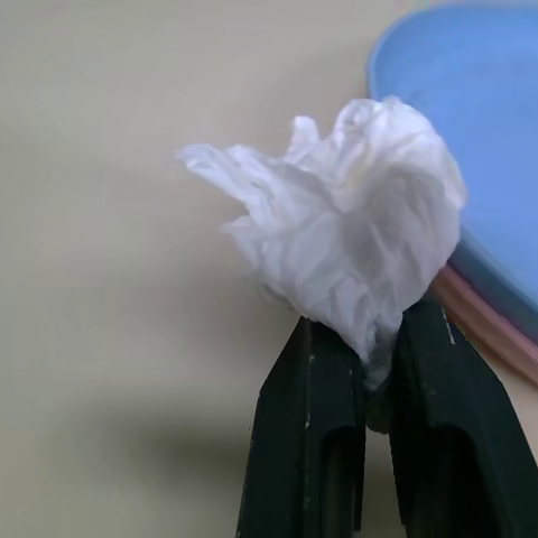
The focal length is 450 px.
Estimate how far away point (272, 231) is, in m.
0.076
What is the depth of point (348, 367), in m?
0.064
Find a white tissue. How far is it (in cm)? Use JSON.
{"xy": [348, 234], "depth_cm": 7.4}
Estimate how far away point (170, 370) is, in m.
0.111
